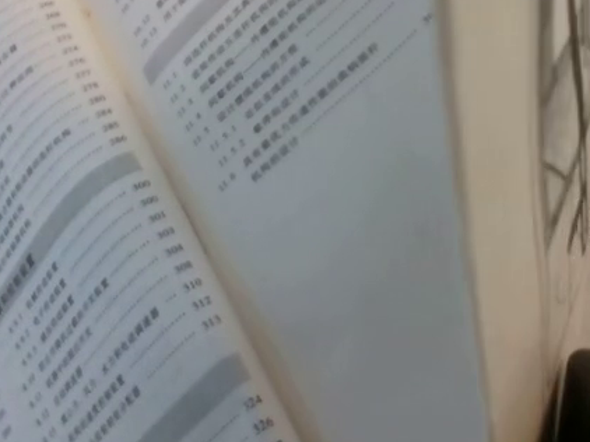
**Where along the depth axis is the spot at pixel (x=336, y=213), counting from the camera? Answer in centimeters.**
19.4cm.

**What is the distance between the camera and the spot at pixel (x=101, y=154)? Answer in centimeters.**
23.2cm.

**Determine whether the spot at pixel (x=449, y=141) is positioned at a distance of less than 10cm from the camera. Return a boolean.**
False

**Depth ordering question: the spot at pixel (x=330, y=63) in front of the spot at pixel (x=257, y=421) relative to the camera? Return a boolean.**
False

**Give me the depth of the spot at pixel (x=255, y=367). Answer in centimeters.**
18.7cm.

